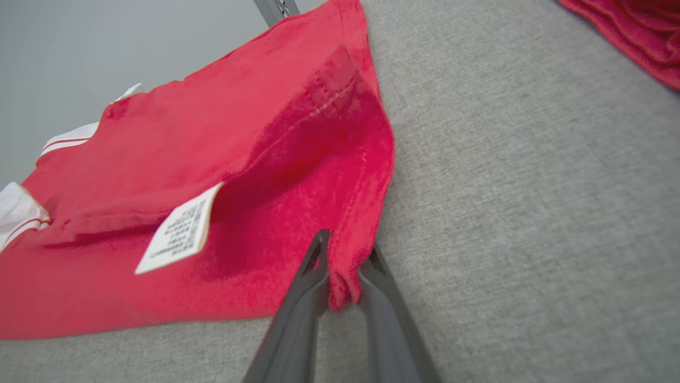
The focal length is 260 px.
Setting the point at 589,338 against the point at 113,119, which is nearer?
the point at 589,338

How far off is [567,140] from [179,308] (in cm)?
16.6

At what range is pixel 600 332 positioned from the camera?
2.60 inches

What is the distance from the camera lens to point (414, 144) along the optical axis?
114 mm

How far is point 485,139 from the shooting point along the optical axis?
0.335 feet

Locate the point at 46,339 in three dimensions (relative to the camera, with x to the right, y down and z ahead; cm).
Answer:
(-17.7, 7.7, 14.9)

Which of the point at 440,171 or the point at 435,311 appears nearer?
the point at 435,311

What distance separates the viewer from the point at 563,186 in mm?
85

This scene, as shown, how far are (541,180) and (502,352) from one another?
0.189ft

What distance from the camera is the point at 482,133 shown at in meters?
0.10

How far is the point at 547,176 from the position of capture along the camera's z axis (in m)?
0.09

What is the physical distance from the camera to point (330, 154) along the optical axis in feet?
0.35

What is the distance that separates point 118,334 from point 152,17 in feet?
1.98

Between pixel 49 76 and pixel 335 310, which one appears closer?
pixel 335 310

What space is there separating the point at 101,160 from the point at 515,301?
29.0cm

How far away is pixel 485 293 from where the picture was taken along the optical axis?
0.08 metres

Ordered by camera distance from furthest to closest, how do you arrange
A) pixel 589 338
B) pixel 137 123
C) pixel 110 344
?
1. pixel 137 123
2. pixel 110 344
3. pixel 589 338

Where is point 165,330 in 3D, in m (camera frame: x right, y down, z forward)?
(-0.078, 0.054, 0.116)

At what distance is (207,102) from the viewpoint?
7.66 inches

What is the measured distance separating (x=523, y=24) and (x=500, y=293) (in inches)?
5.24

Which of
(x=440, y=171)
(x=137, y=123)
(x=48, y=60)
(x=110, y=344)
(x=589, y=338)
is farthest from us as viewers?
(x=48, y=60)

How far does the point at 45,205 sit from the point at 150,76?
48.5 cm

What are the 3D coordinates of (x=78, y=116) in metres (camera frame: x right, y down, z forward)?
(-0.624, -0.227, 0.604)
